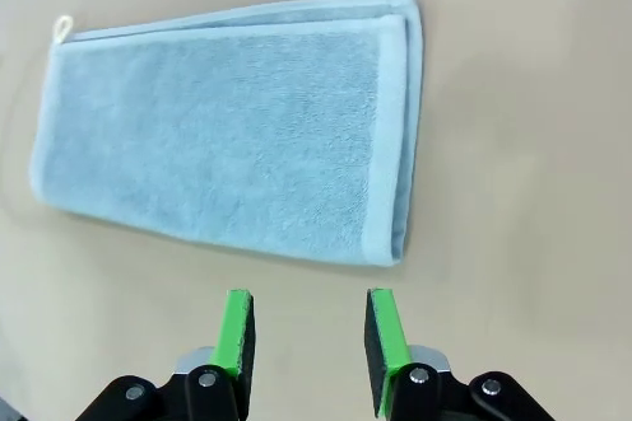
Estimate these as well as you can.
From this photo, how wide is the long towel seen at column 227, row 129?
a. 179 millimetres
b. 331 millimetres
c. 97 millimetres
a. 179 millimetres

Estimate the camera's range to the long towel seen at column 227, row 129.
a. 175 millimetres
b. 334 millimetres
c. 1211 millimetres
d. 636 millimetres
b. 334 millimetres

